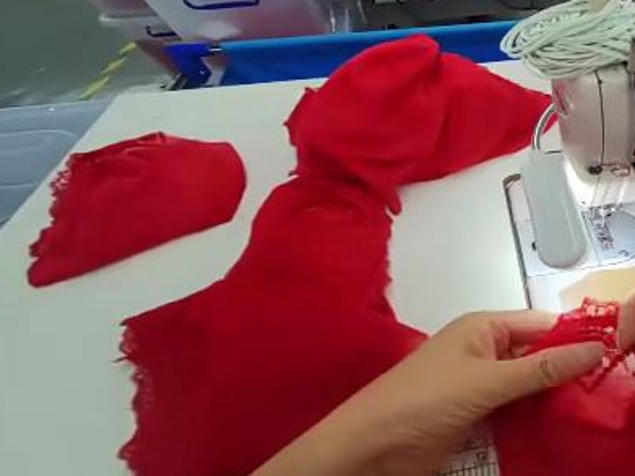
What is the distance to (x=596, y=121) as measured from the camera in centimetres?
21.0

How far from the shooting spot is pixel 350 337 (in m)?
0.361

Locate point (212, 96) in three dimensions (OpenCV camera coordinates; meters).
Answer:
(-0.117, -0.211, 0.675)

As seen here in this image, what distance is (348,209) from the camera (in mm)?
431

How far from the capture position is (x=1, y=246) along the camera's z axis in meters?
0.578

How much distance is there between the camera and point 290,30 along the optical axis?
1.484 m

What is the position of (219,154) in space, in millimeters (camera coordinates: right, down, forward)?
(-88, -105, 572)

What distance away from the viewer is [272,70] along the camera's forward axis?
835 mm

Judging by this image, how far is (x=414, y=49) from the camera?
1.497 feet

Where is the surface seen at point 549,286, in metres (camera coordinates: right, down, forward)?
(0.151, 0.054, 0.364)

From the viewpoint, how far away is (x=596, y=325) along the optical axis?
0.837 feet

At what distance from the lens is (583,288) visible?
0.352 meters
